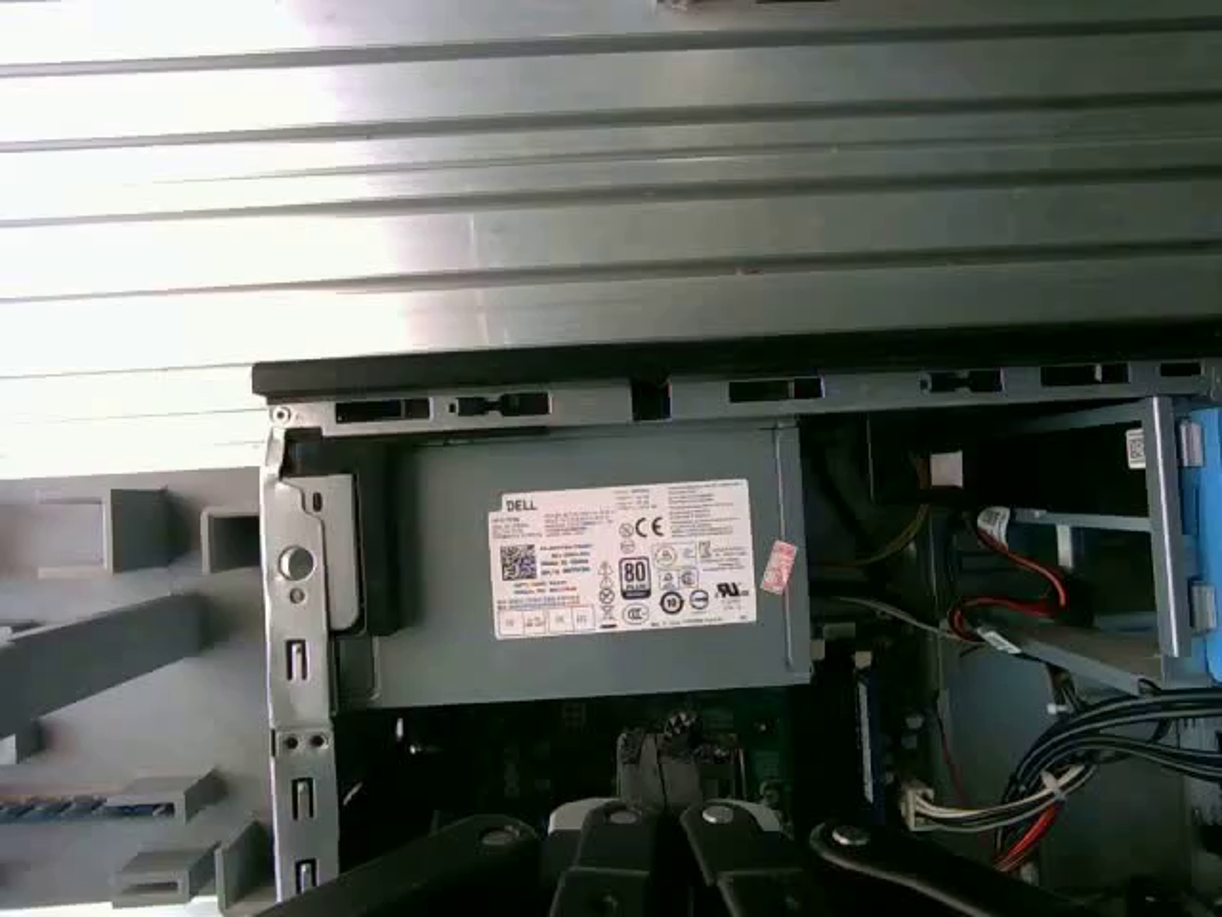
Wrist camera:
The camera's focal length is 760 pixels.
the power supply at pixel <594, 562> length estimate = 0.122 metres.
